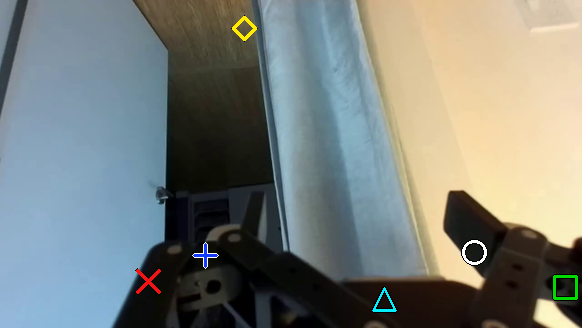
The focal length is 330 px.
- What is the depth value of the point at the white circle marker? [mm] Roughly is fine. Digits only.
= 137
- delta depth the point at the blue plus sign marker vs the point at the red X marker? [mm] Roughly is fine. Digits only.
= 21
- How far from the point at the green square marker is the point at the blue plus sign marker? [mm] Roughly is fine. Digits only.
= 122
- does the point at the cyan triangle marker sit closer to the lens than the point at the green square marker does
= Yes.
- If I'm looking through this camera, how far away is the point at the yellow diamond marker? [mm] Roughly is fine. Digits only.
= 2926
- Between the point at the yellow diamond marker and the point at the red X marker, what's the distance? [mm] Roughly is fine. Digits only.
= 3112
